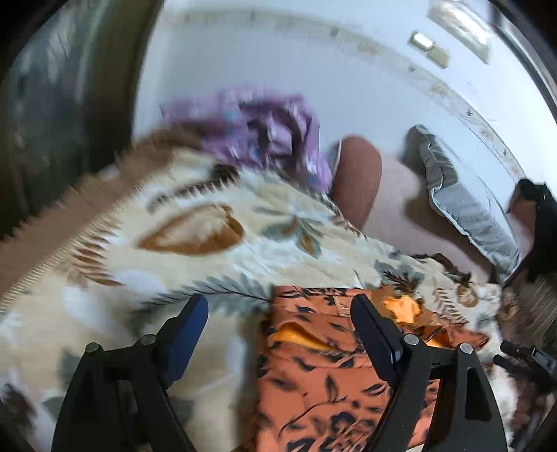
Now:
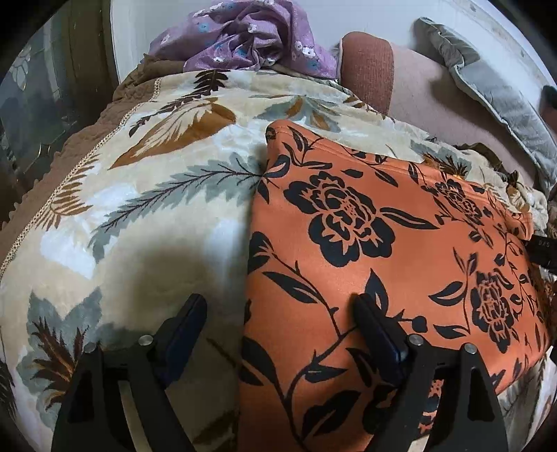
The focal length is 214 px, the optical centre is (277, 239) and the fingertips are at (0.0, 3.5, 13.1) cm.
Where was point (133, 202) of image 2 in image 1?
[165, 297]
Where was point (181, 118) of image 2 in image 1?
[202, 222]
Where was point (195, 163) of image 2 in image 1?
[212, 275]
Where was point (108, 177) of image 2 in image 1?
[134, 258]
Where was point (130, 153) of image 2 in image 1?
[153, 240]
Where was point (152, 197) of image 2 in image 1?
[181, 298]
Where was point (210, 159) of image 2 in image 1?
[224, 275]
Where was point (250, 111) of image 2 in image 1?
[255, 226]
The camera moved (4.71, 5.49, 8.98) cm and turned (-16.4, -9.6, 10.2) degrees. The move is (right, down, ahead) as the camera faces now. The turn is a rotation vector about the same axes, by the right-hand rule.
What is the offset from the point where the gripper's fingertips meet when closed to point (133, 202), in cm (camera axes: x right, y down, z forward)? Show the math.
In image 1: (165, 297)
Lens distortion: too large to triangulate
Estimated depth ≈ 16.1 cm
Right of the camera ≈ -13.2 cm
Down from the camera ≈ -3.3 cm
Offset = (right, down, depth) − fingertips = (-13.2, -3.3, 16.1) − (0.0, 3.5, 13.1) = (-13.2, -6.8, 3.0) cm
Between the fingers? no
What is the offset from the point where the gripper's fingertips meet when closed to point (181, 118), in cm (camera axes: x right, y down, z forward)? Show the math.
In image 1: (202, 222)
Lens distortion: too large to triangulate
Estimated depth ≈ 21.5 cm
Right of the camera ≈ -12.0 cm
Down from the camera ≈ -15.1 cm
Offset = (right, down, depth) − fingertips = (-12.0, -15.1, 21.5) − (0.0, 3.5, 13.1) = (-12.0, -18.6, 8.4) cm
Between the fingers? no
